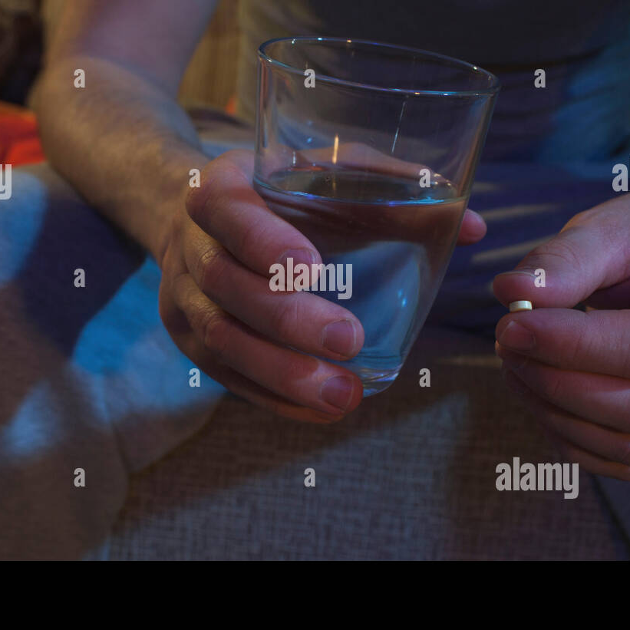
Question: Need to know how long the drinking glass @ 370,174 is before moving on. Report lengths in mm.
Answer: Best guess, 120 mm.

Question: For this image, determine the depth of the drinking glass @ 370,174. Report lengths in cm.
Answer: About 34.7 cm from the camera.

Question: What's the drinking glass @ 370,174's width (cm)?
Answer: Somewhere near 7.9 cm.

